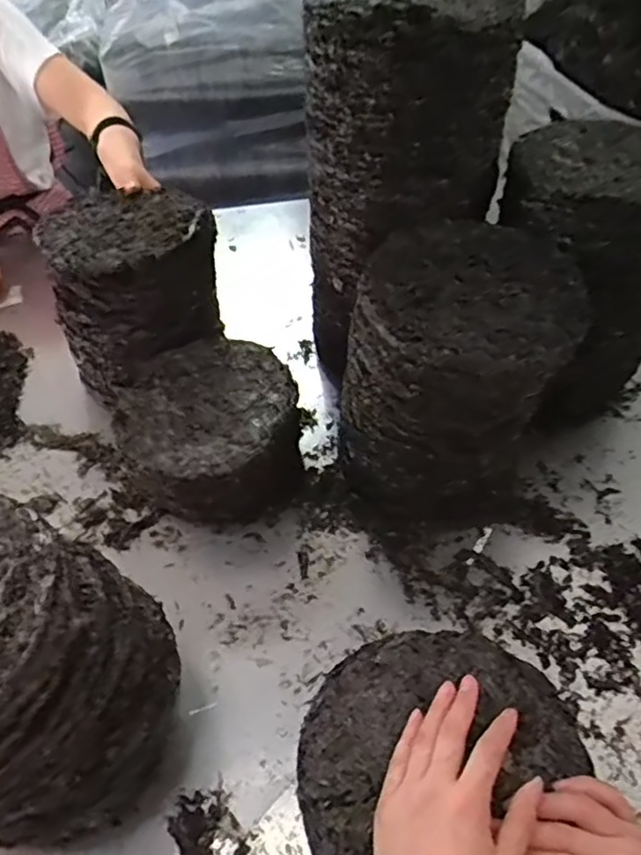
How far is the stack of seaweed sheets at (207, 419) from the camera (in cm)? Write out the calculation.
Opposite edges: (113, 430), (299, 430)
Real span ~ 21.8 cm
Apparent span = 299 - 113 = 186 px
Focal length ~ 630 px
Distance = focal length * real span / apparent span = 630 * 21.8 / 186 = 73.8 cm
